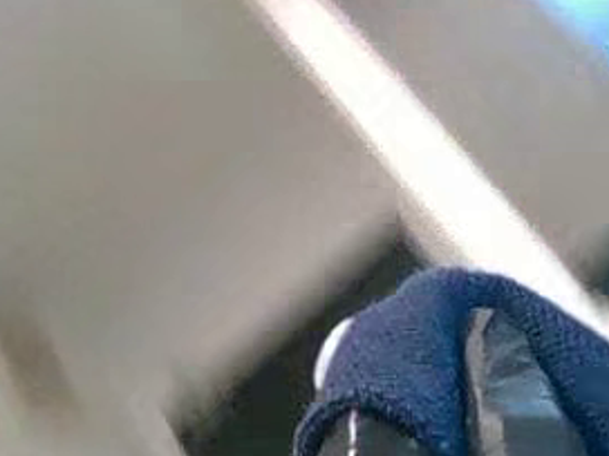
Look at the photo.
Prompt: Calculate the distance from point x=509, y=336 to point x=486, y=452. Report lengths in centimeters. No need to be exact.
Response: 2 centimeters

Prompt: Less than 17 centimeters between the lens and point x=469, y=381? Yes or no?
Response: yes

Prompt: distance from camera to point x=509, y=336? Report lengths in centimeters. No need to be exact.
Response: 9 centimeters

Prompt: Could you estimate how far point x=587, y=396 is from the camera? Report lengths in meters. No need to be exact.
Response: 0.09 meters

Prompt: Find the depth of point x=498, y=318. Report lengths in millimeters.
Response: 99 millimeters

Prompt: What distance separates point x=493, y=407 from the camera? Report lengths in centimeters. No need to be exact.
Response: 8 centimeters

